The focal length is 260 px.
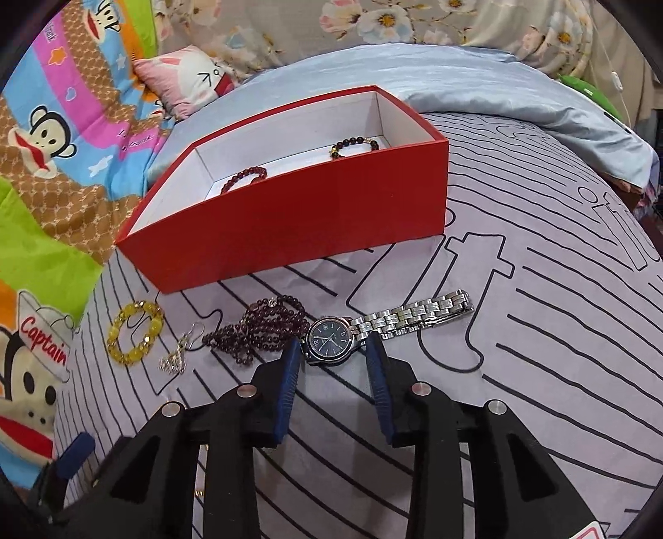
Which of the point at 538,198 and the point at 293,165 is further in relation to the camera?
the point at 293,165

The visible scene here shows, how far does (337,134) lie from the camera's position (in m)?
0.260

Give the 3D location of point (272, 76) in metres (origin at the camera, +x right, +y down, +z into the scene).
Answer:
(-0.222, -0.734, 0.699)

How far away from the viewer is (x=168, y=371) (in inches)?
5.55

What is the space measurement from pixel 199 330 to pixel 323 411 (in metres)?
0.100

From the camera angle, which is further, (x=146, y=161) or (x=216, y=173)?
(x=146, y=161)

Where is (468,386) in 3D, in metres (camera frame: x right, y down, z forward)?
(0.063, 0.050, 0.101)

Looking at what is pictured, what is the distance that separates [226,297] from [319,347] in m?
0.080

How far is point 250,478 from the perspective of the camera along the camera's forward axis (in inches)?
1.86

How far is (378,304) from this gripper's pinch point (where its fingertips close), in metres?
0.034

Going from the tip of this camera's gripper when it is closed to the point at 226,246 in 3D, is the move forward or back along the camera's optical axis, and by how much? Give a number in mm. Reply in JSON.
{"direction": "forward", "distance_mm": 20}

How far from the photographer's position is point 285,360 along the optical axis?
0.096 metres

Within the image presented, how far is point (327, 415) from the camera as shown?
109 millimetres

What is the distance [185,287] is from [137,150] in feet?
1.522

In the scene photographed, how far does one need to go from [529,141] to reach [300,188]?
0.298 metres

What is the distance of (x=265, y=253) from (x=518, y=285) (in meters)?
0.156

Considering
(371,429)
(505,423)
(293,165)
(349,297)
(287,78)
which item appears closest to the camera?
(505,423)

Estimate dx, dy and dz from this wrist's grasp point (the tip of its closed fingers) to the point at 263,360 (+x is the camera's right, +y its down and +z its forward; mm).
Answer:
(-40, 8, 4)

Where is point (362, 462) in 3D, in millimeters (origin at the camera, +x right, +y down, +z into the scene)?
(13, 82, 93)

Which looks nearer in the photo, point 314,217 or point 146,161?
point 314,217

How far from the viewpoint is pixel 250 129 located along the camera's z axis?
9.68 inches

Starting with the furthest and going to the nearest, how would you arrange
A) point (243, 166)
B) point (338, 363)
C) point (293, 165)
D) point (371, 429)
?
point (243, 166) > point (293, 165) > point (338, 363) > point (371, 429)

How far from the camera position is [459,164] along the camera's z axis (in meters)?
0.199

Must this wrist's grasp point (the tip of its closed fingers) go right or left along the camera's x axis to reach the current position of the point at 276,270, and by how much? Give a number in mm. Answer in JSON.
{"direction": "left", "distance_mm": 39}

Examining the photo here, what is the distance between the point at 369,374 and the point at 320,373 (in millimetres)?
27

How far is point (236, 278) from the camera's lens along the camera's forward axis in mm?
174

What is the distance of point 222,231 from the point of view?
14.0cm
